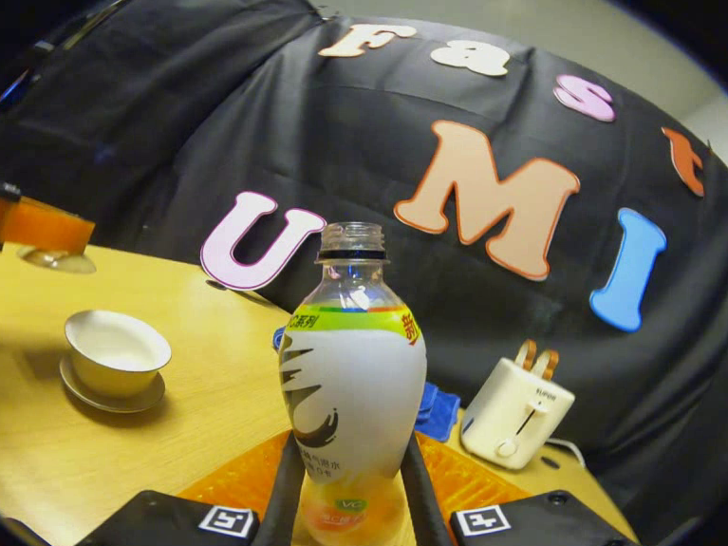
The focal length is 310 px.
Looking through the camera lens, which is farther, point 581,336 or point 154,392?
point 581,336

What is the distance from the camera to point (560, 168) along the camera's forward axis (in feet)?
1.583

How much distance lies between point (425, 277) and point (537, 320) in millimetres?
227

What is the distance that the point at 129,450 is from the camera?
0.133m

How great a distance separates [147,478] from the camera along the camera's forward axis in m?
0.117

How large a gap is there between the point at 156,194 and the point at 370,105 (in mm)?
673

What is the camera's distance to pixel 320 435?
8.6 centimetres

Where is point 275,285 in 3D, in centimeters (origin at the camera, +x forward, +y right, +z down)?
(70.4, -21.1, 3.1)

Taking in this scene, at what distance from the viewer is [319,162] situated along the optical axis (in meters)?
0.665

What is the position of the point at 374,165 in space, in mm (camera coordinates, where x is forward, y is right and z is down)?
(609, 23, -260)

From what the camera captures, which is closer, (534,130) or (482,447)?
(482,447)

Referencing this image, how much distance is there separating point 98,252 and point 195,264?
30.6cm

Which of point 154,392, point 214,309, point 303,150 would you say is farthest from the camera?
point 303,150

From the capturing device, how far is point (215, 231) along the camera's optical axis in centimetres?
67.5

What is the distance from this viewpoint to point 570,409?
1.373ft

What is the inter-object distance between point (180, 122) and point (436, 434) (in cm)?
108.5

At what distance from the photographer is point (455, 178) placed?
54.0 centimetres

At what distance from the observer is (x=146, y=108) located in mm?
668

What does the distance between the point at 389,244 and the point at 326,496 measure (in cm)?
51.8

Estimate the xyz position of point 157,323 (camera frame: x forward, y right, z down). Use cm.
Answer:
(37.7, -31.5, 7.9)

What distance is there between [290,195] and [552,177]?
1.876 feet

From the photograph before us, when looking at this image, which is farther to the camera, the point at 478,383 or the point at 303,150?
the point at 303,150

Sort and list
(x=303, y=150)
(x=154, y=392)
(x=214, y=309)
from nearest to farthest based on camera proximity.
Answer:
(x=154, y=392) < (x=214, y=309) < (x=303, y=150)
